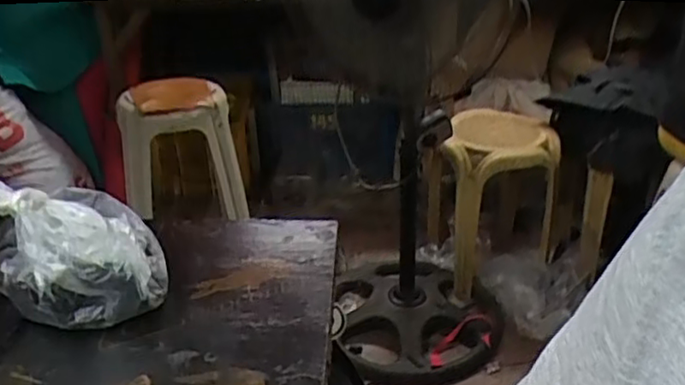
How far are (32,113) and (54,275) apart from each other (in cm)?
194.2

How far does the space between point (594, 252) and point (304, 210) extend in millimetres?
890

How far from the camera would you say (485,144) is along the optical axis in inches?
59.69

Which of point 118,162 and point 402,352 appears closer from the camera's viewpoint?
point 402,352

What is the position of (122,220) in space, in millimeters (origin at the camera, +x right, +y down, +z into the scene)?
(-210, 27, 619)

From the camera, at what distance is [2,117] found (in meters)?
2.053

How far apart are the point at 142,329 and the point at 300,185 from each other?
144.1cm

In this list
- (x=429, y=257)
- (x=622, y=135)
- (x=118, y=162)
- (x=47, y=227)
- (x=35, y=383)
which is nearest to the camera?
(x=35, y=383)

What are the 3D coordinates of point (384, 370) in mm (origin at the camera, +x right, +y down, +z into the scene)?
(97, 407, 1480)

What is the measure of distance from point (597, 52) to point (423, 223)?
2.542 ft

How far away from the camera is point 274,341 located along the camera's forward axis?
58.4 centimetres

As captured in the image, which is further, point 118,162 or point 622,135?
point 118,162

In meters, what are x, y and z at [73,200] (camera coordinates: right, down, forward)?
(-0.265, 0.008, 0.638)

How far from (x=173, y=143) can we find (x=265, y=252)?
1430 mm

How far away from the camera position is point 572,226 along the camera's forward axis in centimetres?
178.9

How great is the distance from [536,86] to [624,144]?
0.404m

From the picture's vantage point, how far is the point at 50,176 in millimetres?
1991

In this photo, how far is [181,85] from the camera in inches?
70.72

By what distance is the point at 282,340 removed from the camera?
1.928 ft

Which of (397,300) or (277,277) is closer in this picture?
(277,277)

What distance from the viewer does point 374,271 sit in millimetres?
1775

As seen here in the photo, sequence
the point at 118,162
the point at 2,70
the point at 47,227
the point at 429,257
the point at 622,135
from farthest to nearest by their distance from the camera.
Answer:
the point at 118,162, the point at 2,70, the point at 429,257, the point at 622,135, the point at 47,227

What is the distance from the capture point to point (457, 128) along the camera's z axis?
151.1 cm
